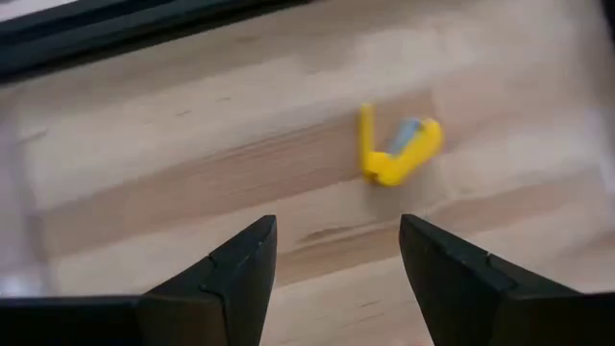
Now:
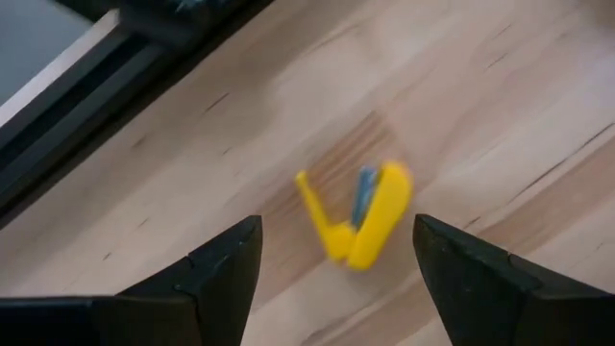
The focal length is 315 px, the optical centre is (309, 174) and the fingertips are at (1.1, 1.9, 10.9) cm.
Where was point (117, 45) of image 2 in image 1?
out of view
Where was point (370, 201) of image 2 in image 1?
[409, 140]
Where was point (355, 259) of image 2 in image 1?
[384, 178]
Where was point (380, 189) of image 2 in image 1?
[418, 135]
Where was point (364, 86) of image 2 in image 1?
[429, 68]
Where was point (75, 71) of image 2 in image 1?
out of view
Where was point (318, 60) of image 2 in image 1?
[403, 37]
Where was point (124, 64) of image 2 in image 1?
out of view
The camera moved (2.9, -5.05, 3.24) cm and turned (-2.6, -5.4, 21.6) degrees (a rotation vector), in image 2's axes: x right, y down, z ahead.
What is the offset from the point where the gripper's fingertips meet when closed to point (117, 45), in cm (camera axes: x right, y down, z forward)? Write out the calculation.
Same point in image 1: out of view, so can't triangulate
Depth: about 11.3 cm
Right of the camera = (x - centre x) * depth / focal length = (117 - 309) * 11.3 / 315 = -6.9 cm
Down from the camera = (y - centre y) * depth / focal length = (45 - 174) * 11.3 / 315 = -4.6 cm
From the fingertips = (right, down, depth) - fingertips = (-6.9, -4.6, 11.3) - (1.1, 1.9, 10.9) = (-8.0, -6.5, 0.4) cm
Between the fingers? no
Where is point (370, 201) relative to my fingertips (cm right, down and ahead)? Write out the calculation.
Same point in image 1: (409, 140)
Lens distortion: small
With the camera's turn undone = (409, 140) rotated by (2.6, 5.4, -21.6) degrees = (420, 83)
Parallax in y = 83 - 201 = -118 px
Pixels from centre = 83 - 174 = -91 px
Depth = (focal length * move down - pixels from centre * move ahead) / parallax = (315 * (-5.05) - (-91) * 3.24) / (-118) = (-1590.75 - (-294.84)) / (-118) = -1295.91 / (-118) = 11.0 cm
Right of the camera = (x - centre x) * depth / focal length = (370 - 309) * 11.0 / 315 = 2.1 cm
Down from the camera = (y - centre y) * depth / focal length = (201 - 174) * 11.0 / 315 = 0.9 cm
From the fingertips = (right, down, depth) - fingertips = (2.1, 0.9, 11.0) - (1.1, 1.9, 10.9) = (1.0, -1.0, 0.1) cm
Between the fingers? yes
